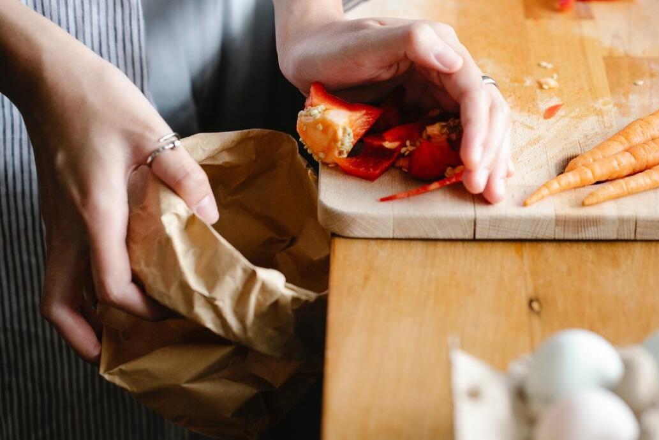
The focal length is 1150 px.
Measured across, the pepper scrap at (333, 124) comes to 0.06 meters.
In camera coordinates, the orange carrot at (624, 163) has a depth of 0.84 meters.
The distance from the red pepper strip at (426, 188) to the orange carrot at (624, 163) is 0.15 meters.
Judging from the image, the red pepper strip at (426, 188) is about 0.06 meters long.
